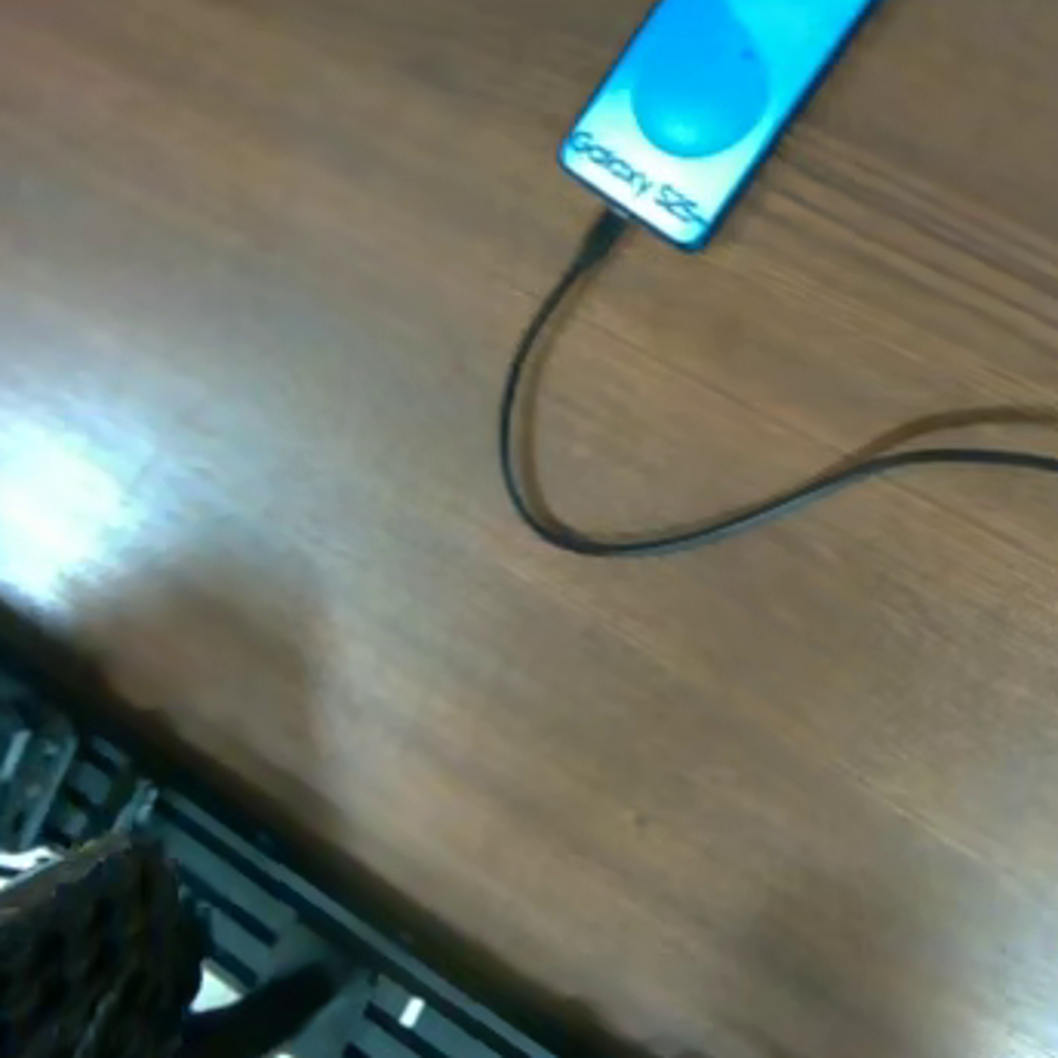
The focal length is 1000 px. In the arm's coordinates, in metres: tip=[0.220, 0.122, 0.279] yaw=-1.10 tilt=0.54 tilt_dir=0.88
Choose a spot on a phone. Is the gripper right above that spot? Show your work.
Phone: at (745, 32)
Where the gripper would land: (848, 658)
Error right in the image ≈ -0.038 m
Error up in the image ≈ 0.247 m
Image right, in the arm's axes = (cos(yaw), sin(yaw)) = (cos(-1.10), sin(-1.10)) = (0.454, -0.891)
Image up, in the arm's axes = (-sin(yaw), cos(yaw)) = (0.891, 0.454)
Move = error right * image right + error up * image up = -0.038 * (0.454, -0.891) + 0.247 * (0.891, 0.454) = (0.203, 0.146) m
New position = tip + move = (0.220, 0.122) + (0.203, 0.146) = (0.423, 0.268) m
Distance to move = sqrt(0.203^2 + 0.146^2) = 0.250 m
Lined up (within 0.02 m)? 0.250 >= 0.02, so no
